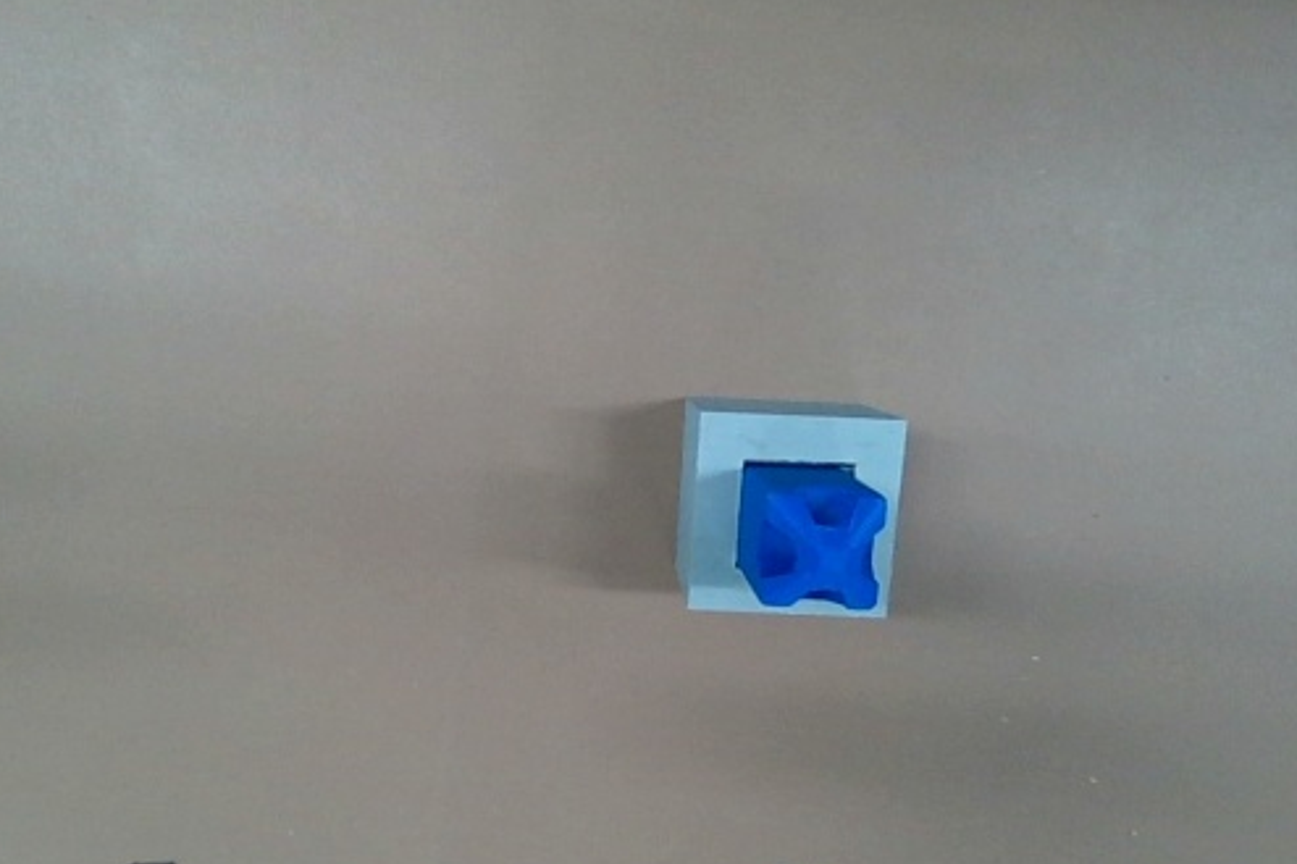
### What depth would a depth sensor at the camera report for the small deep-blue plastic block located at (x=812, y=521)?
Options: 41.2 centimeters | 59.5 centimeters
41.2 centimeters

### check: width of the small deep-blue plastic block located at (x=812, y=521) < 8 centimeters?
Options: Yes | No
Yes

